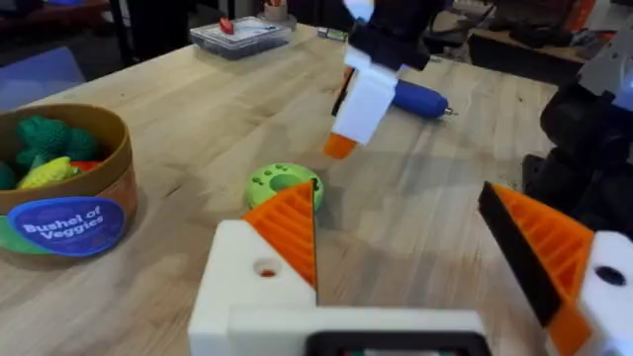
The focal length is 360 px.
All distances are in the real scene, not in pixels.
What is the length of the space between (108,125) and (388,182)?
0.330m

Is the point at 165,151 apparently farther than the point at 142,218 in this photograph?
Yes

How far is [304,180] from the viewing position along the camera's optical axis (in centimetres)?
43.2

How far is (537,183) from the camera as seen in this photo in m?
0.441

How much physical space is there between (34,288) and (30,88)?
139.7 cm

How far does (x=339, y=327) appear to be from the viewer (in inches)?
3.21

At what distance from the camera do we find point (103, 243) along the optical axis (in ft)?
1.086

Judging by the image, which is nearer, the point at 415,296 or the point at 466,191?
the point at 415,296

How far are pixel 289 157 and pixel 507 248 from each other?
0.371 meters

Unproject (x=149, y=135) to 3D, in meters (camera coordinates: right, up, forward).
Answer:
(-0.230, 0.064, 0.506)

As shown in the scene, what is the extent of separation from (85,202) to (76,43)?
3475mm

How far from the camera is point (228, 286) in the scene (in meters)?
0.097

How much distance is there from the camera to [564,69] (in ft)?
5.652

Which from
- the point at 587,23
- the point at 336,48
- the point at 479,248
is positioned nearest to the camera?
the point at 479,248

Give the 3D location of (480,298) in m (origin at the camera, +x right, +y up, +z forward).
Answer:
(0.159, -0.111, 0.343)

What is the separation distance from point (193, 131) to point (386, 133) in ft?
0.968

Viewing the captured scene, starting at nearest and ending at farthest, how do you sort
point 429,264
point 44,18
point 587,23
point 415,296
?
point 415,296
point 429,264
point 44,18
point 587,23

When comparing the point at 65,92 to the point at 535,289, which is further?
the point at 65,92

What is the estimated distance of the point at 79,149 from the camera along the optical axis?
342 millimetres

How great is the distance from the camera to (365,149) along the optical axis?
530 mm

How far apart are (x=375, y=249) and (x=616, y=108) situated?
0.839 ft

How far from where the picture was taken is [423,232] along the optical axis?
1.334 feet

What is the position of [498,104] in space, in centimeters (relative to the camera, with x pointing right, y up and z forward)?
(36.4, 15.2, 70.8)
